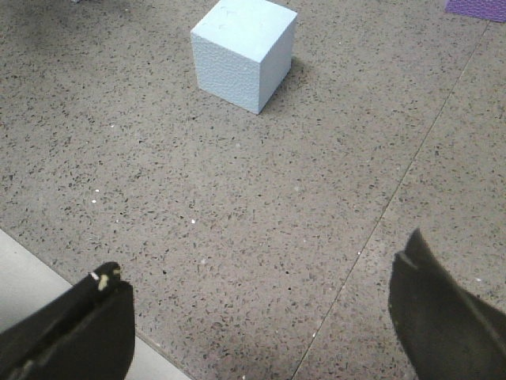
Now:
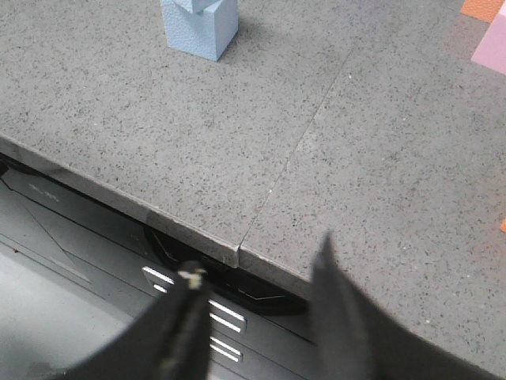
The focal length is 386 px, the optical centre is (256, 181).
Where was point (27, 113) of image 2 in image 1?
[11, 177]
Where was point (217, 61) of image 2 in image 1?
[260, 114]
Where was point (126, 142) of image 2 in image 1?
[130, 232]
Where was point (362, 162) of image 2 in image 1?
hidden
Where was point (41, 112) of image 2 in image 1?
[29, 176]
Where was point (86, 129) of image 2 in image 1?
[81, 208]
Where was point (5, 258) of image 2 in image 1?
hidden
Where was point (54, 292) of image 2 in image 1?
hidden
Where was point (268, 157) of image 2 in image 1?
[316, 277]
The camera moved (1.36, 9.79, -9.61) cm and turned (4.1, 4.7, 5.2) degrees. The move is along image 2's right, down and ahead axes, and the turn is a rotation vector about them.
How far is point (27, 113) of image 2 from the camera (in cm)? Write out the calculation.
Same point in image 1: (11, 177)
Lens distortion: small
With the camera's turn undone = (11, 177) rotated by (-4.1, -4.7, -5.2) degrees = (-35, 230)
Disparity in y = 230 - 113 = 117 px
Pixels from centre = 230 - 181 = 49 px
Depth = (focal length * move down - pixels from centre * move ahead) / disparity = (386 * 9.79 - 49 * (-9.61)) / 117 = (3778.94 - (-470.89)) / 117 = 4249.83 / 117 = 36.3 cm
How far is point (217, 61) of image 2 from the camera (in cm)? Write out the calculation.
Same point in image 1: (260, 114)
Lens distortion: small
With the camera's turn undone = (260, 114) rotated by (-4.1, -4.7, -5.2) degrees = (224, 143)
Disparity in y = 143 - 61 = 82 px
Pixels from centre = 143 - 181 = -38 px
Depth = (focal length * move down - pixels from centre * move ahead) / disparity = (386 * 9.79 - (-38) * (-9.61)) / 82 = (3778.94 - 365.18) / 82 = 3413.76 / 82 = 41.6 cm
